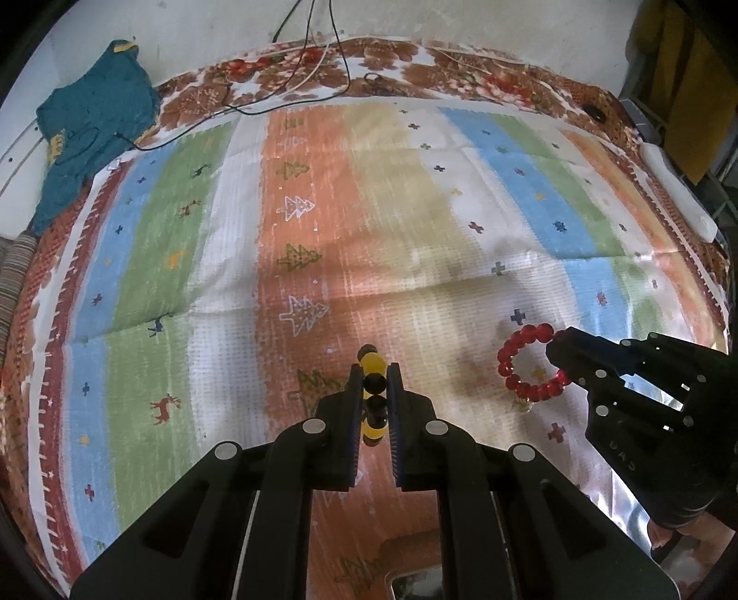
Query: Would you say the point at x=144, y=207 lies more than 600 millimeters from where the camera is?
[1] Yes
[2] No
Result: 2
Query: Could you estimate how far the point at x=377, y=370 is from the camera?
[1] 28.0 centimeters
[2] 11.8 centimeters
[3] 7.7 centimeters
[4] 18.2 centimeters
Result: 2
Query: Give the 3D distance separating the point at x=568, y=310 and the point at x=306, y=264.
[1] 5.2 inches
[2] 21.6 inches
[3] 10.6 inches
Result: 3
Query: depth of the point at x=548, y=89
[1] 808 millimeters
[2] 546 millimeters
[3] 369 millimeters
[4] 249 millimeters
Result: 2
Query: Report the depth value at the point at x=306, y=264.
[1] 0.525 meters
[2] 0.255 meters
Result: 2
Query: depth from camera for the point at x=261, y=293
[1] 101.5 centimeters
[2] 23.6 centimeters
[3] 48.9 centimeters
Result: 2
